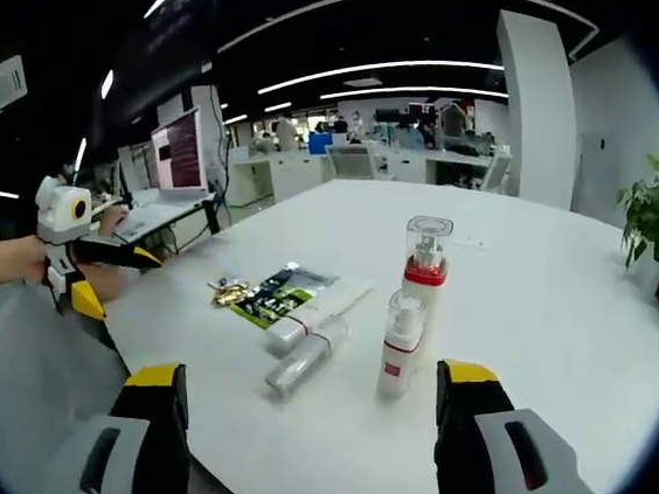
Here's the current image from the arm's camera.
41 cm — is the monitor @ 179,148 closer than that to the camera?

no

Which is nearer to us in this shot, the surface at 368,158 or the red collar @ 423,275? Use a full sentence.

When the surface at 368,158 and the red collar @ 423,275 are compared by distance to the camera, the closer is the red collar @ 423,275.

Report the depth value at the shorter spray bottle @ 401,347. In centimetres, please. Use a full sentence.

In camera coordinates, the shorter spray bottle @ 401,347 has a depth of 18.0 cm.

